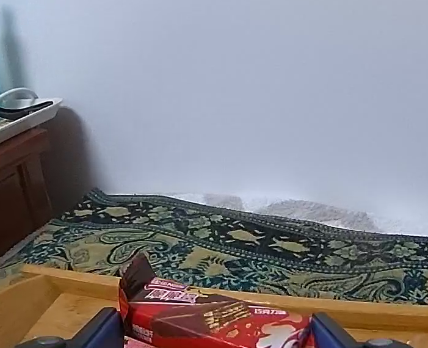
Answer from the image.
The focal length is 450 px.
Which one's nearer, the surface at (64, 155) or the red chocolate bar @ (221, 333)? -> red chocolate bar @ (221, 333)
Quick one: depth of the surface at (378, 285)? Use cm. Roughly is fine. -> 36
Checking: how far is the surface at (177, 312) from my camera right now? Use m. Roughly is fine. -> 0.14
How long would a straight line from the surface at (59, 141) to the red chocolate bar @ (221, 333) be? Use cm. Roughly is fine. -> 57
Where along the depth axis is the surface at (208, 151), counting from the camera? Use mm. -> 564
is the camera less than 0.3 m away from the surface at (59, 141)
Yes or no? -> No
